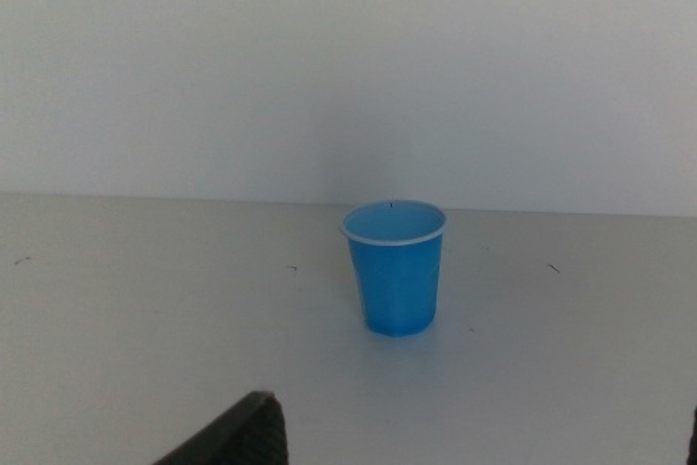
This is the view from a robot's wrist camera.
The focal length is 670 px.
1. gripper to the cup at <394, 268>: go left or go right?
Left
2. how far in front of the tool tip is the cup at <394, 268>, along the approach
28.6 centimeters
